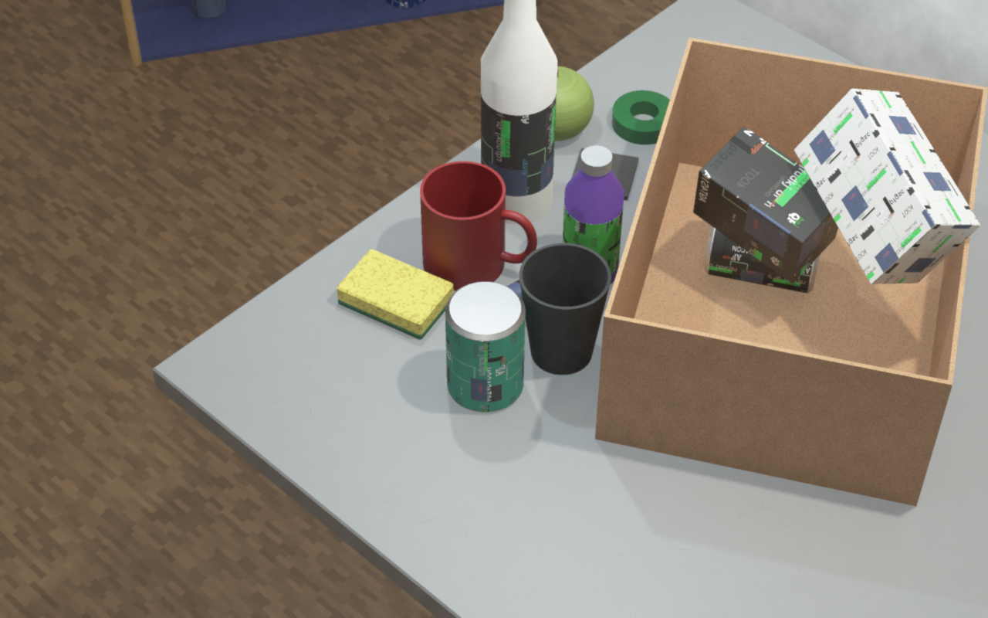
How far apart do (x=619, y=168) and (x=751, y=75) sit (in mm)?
184

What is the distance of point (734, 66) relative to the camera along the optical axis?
1.81 meters

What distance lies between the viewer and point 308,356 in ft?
5.68

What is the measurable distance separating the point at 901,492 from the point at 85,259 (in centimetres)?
169.5

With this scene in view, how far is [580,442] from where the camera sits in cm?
165.9

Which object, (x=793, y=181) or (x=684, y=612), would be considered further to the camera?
(x=793, y=181)

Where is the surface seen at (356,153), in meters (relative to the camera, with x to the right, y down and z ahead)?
(-0.241, -0.272, 3.092)

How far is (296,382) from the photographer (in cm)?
170.8

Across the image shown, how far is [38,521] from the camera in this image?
2.55m

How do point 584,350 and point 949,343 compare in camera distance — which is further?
point 584,350

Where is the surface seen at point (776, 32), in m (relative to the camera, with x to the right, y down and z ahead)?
(0.332, -0.326, 2.080)

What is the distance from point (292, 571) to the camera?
2495mm

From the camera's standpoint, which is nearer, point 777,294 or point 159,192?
point 777,294

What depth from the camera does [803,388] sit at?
1536 millimetres

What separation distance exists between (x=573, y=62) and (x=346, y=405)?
1691 mm

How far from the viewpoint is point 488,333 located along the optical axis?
1.60 metres

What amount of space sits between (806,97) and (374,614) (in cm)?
102.4
